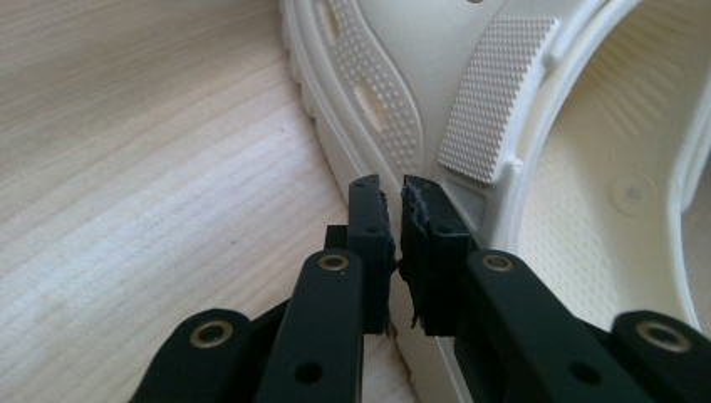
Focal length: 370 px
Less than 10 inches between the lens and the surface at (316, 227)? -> yes
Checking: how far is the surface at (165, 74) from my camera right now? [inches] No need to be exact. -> About 6 inches.
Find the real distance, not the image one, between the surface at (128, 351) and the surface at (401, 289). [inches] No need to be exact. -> It's about 4 inches.
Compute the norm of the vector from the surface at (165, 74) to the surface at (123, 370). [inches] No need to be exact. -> It comes to 4 inches.
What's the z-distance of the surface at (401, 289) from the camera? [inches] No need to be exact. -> I'd say 5 inches.
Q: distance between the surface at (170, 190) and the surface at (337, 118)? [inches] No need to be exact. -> Estimated: 3 inches.
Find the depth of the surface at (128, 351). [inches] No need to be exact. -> The depth is 5 inches.
